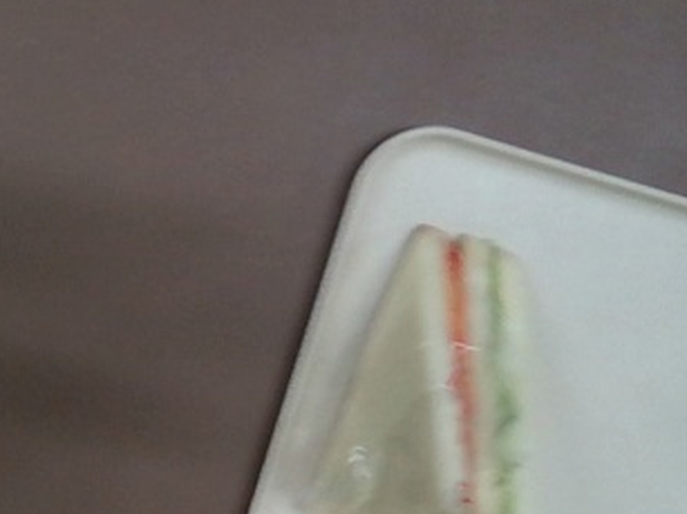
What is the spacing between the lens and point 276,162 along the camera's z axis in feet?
1.29

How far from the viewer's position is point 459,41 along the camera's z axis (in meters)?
0.40

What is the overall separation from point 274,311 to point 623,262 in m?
0.16

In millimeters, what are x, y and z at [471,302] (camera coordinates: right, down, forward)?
(56, 22, 405)

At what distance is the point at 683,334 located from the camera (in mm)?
423

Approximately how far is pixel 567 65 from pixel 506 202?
0.206 feet

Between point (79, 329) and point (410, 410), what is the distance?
6.23 inches

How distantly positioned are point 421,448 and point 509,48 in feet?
0.59

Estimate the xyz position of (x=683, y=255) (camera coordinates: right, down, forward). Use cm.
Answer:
(15.0, 0.1, 41.9)

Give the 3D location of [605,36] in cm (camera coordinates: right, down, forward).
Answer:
(11.0, -9.3, 40.6)

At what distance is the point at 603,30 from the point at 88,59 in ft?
0.73

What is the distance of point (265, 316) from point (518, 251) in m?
0.12

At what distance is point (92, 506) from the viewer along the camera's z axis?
39.9cm

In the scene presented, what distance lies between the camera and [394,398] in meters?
0.41

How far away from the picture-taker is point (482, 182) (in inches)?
15.97

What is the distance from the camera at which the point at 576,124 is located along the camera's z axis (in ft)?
1.34

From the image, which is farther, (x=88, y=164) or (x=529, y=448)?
(x=529, y=448)

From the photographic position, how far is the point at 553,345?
0.42 meters

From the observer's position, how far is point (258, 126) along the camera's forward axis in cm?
39.2

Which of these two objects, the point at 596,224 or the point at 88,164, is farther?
the point at 596,224

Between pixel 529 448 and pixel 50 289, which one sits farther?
pixel 529 448
